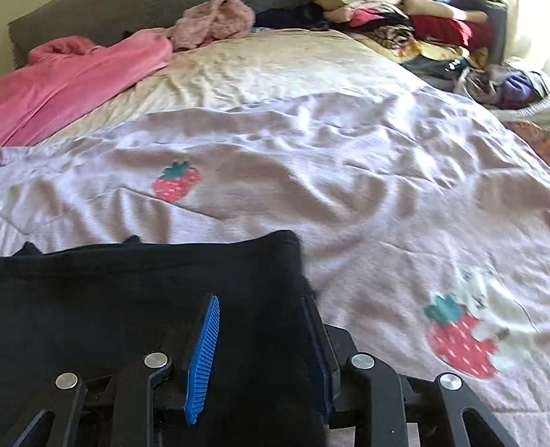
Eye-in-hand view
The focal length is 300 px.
When you look at this photo, can you tell me which of the two, the point at <236, 433> or the bed located at <286, 54>, is positioned farther away from the camera that took it? Answer: bed located at <286, 54>
At what distance from the camera does the point at <286, 423> appear (centimeters)? Leave out the unit. Answer: 12.6
Please tell me the depth of the point at <408, 10> as seen from the camera. Answer in centimeters. Leave out the unit. Answer: 108.2
Of the point at <252, 50> and the point at <38, 133>, which one is farther from the camera? Answer: point at <252, 50>
how far between the point at <252, 50> and the bed located at <286, 54>
Answer in centimeters. Leave out the unit. Answer: 16.7
